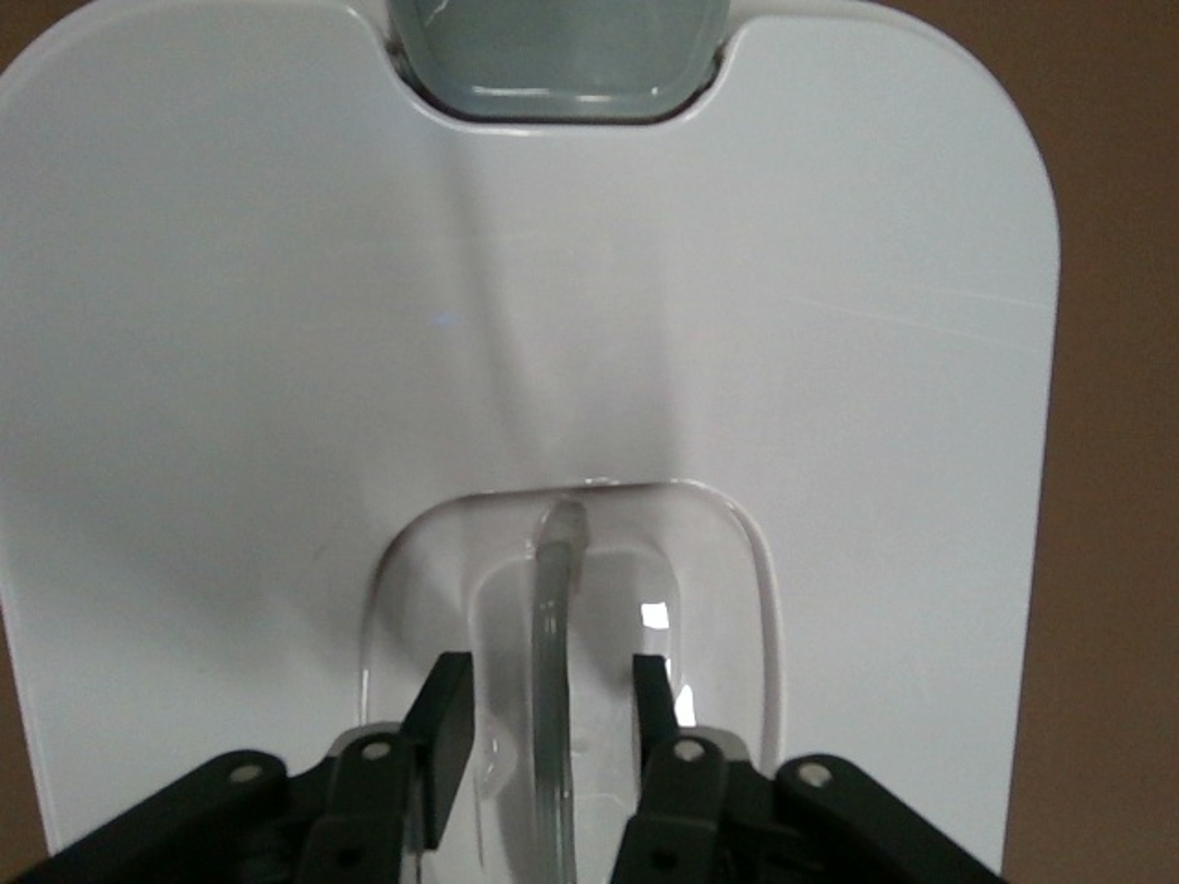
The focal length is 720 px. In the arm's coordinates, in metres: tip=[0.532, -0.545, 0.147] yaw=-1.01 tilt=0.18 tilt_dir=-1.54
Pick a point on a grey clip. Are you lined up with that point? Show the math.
Grey clip: pixel (553, 58)
Where the gripper would land: (534, 629)
Offset right in the image: about 0.012 m
Offset up in the image: about 0.165 m
Image right, in the arm's axes = (cos(yaw), sin(yaw)) = (cos(-1.01), sin(-1.01)) = (0.532, -0.847)
Image up, in the arm's axes = (-sin(yaw), cos(yaw)) = (0.847, 0.532)
Move = offset right * image right + offset up * image up = 0.012 * (0.532, -0.847) + 0.165 * (0.847, 0.532) = (0.146, 0.078) m
New position = tip + move = (0.532, -0.545) + (0.146, 0.078) = (0.678, -0.467) m
Distance to move = sqrt(0.146^2 + 0.078^2) = 0.166 m
Lined up (within 0.02 m)? 0.166 >= 0.02, so no
